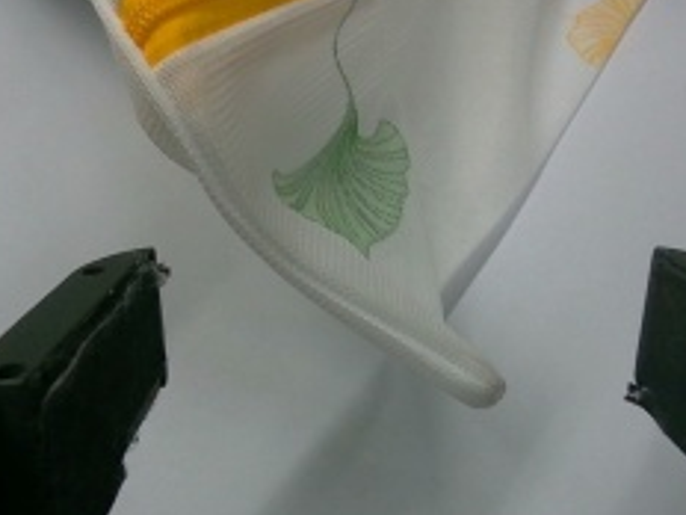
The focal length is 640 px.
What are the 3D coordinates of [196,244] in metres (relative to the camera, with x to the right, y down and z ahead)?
(-0.042, -0.004, 0.185)

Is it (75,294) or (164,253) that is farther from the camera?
(164,253)

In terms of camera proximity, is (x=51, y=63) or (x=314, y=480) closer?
(x=314, y=480)

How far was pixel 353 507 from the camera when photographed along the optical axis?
14.7 centimetres

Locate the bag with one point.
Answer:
[347,63]

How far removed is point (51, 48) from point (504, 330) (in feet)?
0.60

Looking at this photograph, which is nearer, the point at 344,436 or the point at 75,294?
the point at 75,294

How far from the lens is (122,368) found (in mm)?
84

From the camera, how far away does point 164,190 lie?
0.20 meters

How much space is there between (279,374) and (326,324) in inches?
0.72

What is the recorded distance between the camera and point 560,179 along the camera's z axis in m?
0.20

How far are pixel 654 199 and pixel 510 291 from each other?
0.06 metres

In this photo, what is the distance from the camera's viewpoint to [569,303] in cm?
17.3

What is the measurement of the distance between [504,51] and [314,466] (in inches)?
5.94

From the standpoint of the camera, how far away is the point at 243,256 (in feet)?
0.60

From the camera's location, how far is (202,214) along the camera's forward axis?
19.0 cm

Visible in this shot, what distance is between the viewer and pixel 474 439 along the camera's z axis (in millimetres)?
155

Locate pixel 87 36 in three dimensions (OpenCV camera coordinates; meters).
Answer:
(-0.093, -0.080, 0.232)
